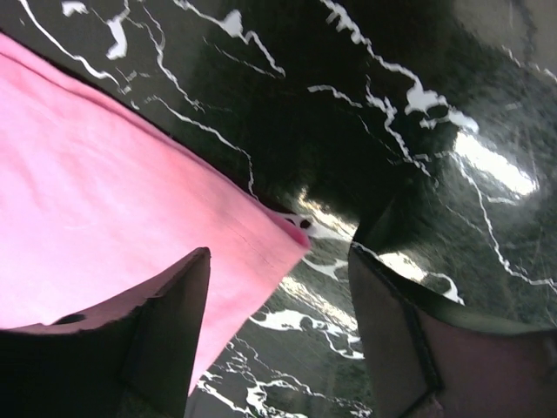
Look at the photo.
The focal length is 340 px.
> Test item: indicate whether the pink cloth at (107, 202) is located left or right of the gripper. Reply in plain English.
To reach the pink cloth at (107, 202), the hand has to go left.
